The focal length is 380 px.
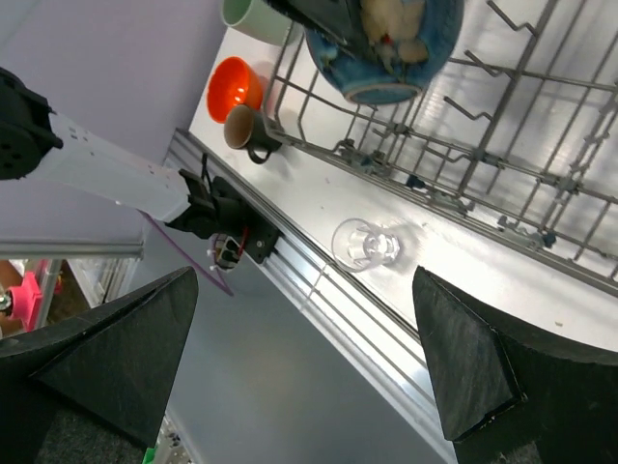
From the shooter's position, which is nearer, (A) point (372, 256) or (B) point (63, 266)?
(A) point (372, 256)

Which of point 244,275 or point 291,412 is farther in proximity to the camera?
point 244,275

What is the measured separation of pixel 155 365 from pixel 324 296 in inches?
17.64

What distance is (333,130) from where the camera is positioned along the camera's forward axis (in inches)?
22.11

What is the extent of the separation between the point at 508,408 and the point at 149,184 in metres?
0.489

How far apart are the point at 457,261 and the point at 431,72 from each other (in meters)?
0.241

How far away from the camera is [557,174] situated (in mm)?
377

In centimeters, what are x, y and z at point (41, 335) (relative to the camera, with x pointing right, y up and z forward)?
(-5.9, -2.3, 8.1)

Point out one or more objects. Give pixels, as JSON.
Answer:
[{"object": "small clear glass", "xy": [366, 245]}]

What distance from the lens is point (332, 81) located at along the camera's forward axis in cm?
28.5

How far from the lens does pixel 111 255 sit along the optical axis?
84.7 centimetres

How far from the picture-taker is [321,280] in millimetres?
560

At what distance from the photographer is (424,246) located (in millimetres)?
465

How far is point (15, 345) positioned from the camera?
2.91 inches

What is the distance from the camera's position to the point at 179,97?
789 mm

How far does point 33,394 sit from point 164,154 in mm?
849

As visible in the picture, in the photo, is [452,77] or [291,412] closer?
[452,77]

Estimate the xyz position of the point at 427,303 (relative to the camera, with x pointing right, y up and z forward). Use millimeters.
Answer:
(38, -25, 130)
